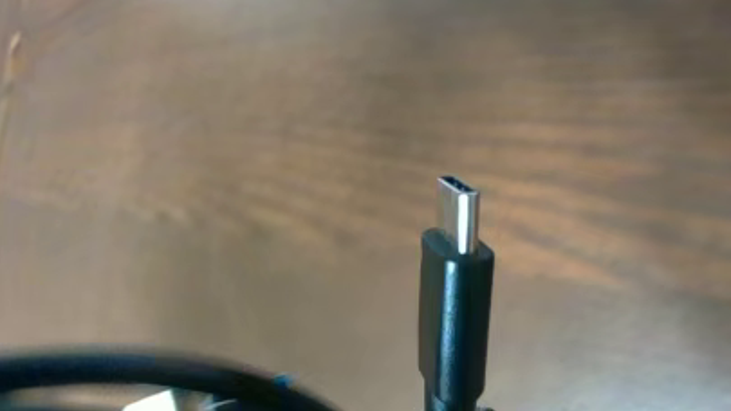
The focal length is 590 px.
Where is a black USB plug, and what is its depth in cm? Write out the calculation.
Position in the image: (457, 260)
Edge pixels: (419, 320), (487, 324)
Apparent size = √((487 - 419)² + (324 - 320)²) = 68 px
Physical size ≈ 1.1 cm
Depth = focal length · physical size / apparent size = 590 · 1.1 / 68 = 9.5 cm
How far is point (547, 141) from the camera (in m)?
0.274
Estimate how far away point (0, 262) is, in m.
0.710
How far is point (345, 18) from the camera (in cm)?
37.0
